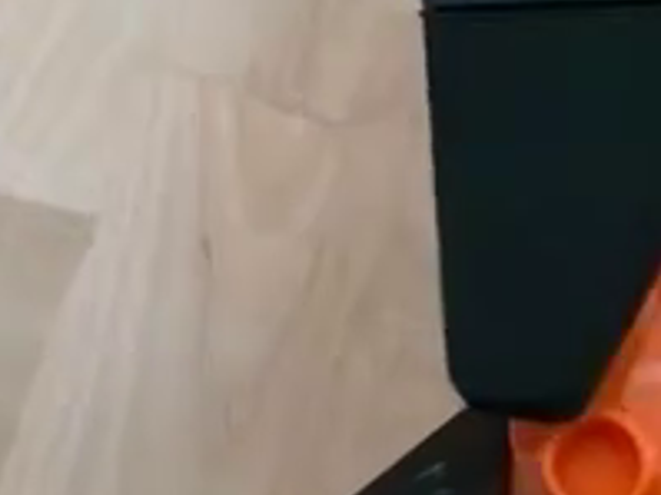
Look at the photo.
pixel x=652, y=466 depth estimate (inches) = 3.3
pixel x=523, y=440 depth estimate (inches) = 3.5
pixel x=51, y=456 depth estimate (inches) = 8.2
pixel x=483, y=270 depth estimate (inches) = 3.5
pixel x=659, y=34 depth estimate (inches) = 3.3
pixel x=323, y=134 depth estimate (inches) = 10.4
